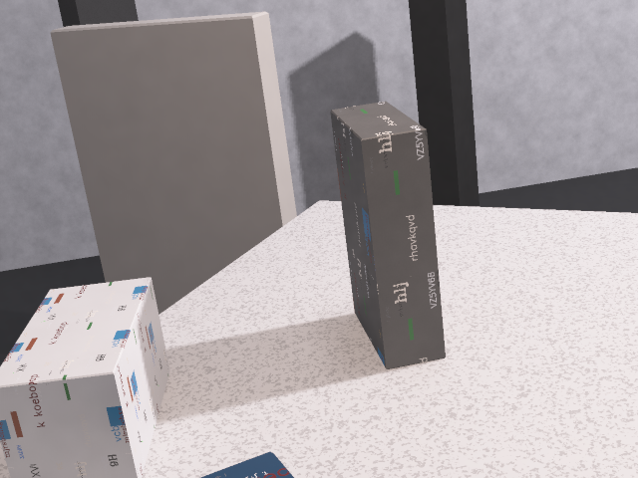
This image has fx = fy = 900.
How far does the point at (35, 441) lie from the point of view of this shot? approx. 494 mm
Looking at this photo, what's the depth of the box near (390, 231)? approx. 565 mm
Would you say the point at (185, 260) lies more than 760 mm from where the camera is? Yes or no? yes
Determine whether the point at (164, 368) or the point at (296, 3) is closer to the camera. the point at (164, 368)
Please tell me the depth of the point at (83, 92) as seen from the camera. approx. 1774 mm
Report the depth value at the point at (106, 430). approx. 493 mm
